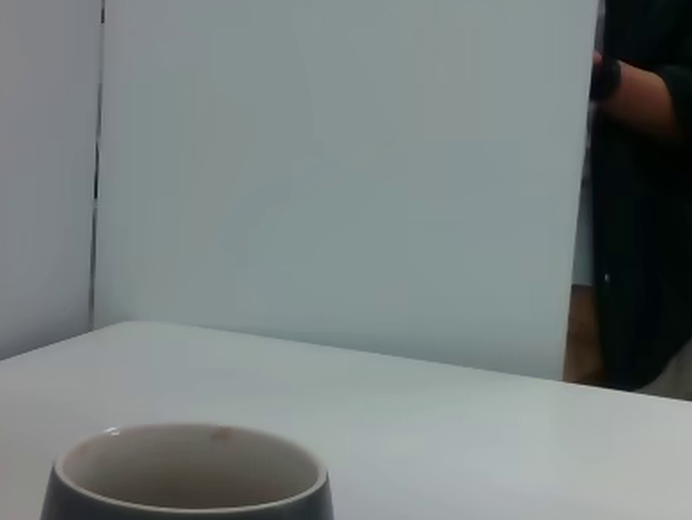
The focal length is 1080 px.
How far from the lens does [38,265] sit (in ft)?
2.73

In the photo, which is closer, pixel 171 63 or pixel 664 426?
pixel 664 426

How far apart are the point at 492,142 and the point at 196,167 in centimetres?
24.6

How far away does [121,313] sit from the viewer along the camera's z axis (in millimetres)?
931

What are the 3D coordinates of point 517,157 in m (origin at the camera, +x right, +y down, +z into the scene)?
(0.132, -0.080, 0.846)

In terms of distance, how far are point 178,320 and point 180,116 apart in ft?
0.57

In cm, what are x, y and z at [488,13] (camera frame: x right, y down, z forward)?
(11.0, -19.1, 83.9)

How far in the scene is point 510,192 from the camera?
850mm

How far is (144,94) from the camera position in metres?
0.91

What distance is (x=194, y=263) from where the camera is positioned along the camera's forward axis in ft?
2.99

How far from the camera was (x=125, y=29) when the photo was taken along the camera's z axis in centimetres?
90.4

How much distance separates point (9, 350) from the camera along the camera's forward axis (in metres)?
0.80

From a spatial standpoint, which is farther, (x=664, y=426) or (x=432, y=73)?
(x=432, y=73)

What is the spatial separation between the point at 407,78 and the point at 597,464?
1.178ft

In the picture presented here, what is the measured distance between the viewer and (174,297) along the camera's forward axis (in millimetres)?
919

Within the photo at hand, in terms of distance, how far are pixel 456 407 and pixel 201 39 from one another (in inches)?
14.95

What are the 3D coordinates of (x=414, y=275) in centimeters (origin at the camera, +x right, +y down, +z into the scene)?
(5.5, 1.3, 87.1)

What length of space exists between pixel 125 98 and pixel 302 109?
6.18 inches

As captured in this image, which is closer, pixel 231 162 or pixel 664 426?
pixel 664 426

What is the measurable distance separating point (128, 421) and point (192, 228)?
0.29 meters

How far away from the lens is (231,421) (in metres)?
0.66
